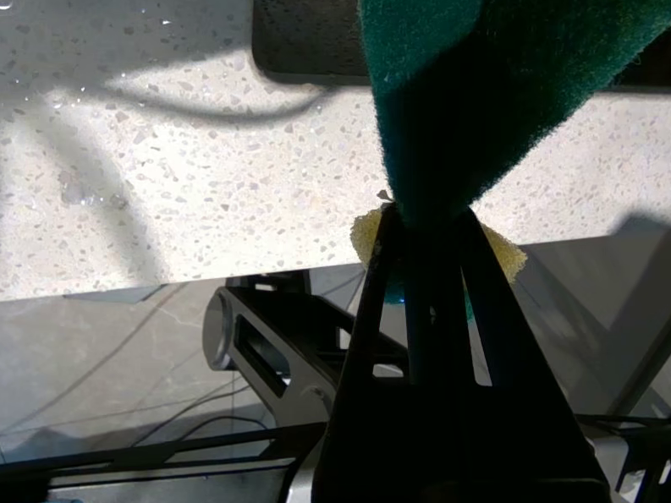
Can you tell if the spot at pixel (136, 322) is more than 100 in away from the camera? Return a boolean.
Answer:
false
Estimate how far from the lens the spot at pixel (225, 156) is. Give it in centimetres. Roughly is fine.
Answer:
24 cm
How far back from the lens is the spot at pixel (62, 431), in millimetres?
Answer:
1475 mm
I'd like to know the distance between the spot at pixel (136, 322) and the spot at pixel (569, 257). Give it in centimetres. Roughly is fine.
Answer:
106 cm
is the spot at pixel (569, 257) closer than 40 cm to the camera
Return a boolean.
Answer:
false
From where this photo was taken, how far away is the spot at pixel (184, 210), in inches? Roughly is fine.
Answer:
10 in
